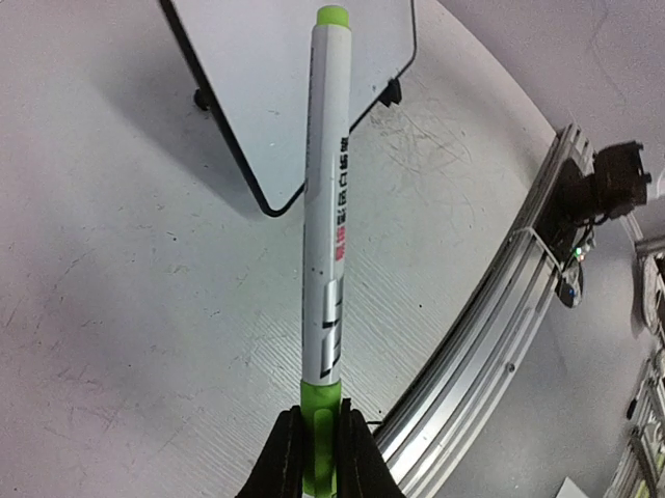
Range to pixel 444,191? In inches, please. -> 15.5
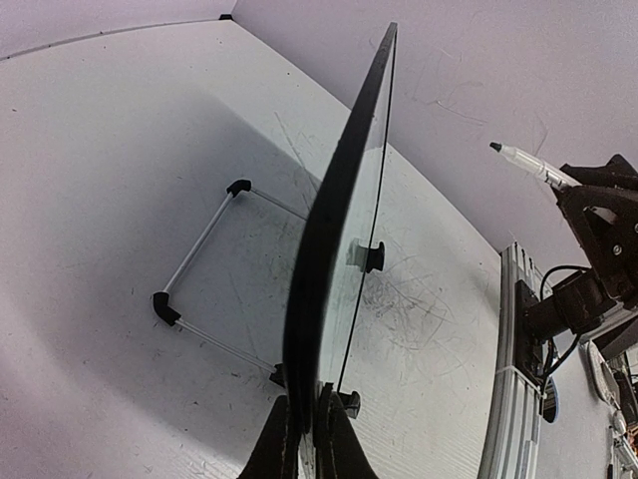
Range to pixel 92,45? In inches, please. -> 13.3
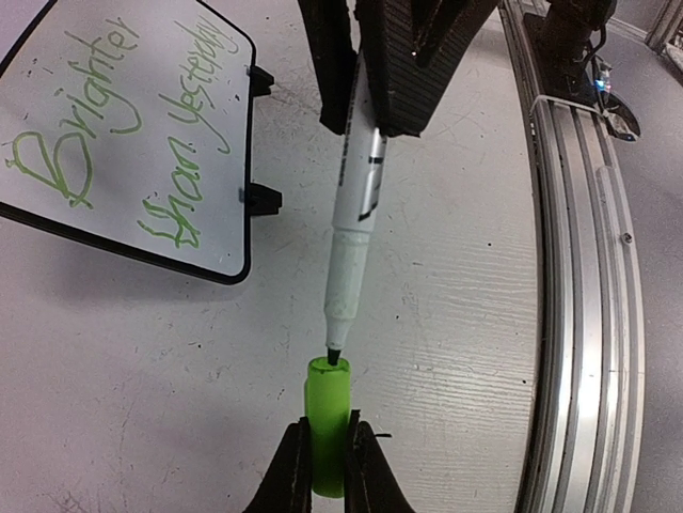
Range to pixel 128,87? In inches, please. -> 8.4
